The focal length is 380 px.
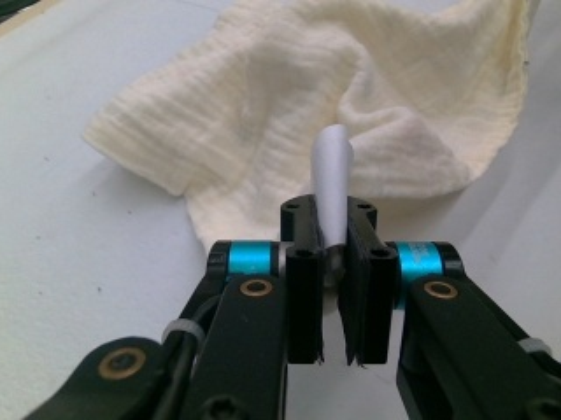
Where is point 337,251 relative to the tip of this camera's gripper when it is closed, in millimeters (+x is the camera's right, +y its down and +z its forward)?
(2, 3, -20)

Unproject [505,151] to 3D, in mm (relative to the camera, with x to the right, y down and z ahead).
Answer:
(124, -32, 205)

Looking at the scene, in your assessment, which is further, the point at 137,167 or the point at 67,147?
the point at 67,147

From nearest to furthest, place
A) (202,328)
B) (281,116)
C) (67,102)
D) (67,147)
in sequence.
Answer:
(202,328) < (281,116) < (67,147) < (67,102)

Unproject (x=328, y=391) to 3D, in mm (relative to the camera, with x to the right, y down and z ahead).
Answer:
(20, 73, 152)

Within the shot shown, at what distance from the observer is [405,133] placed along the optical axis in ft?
0.56

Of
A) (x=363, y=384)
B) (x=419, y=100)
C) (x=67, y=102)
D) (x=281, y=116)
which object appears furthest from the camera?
(x=67, y=102)

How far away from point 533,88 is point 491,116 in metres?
0.04

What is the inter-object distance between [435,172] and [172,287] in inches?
5.46

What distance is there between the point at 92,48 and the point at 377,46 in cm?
25.6

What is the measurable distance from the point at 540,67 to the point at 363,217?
221 mm

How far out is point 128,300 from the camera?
0.19 m

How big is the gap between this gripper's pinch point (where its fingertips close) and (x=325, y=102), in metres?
0.09

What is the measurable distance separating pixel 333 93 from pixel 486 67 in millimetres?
103

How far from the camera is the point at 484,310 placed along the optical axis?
65mm

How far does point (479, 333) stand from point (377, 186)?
11.5 cm

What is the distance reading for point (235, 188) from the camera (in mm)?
210

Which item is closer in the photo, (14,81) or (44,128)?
(44,128)

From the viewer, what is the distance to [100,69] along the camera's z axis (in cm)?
30.9

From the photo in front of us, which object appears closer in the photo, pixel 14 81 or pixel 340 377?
pixel 340 377

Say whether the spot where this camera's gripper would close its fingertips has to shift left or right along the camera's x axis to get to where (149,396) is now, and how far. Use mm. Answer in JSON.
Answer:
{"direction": "left", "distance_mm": 29}

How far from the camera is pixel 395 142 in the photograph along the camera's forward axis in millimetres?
169

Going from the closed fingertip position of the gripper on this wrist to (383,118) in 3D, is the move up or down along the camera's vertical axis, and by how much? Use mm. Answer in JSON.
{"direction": "up", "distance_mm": 51}

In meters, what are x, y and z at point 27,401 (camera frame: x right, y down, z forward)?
(-0.111, 0.084, 0.167)

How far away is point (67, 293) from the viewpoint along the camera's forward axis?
196 mm

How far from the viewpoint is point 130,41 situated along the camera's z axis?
32.6 cm

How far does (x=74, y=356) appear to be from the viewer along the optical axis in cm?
17.6
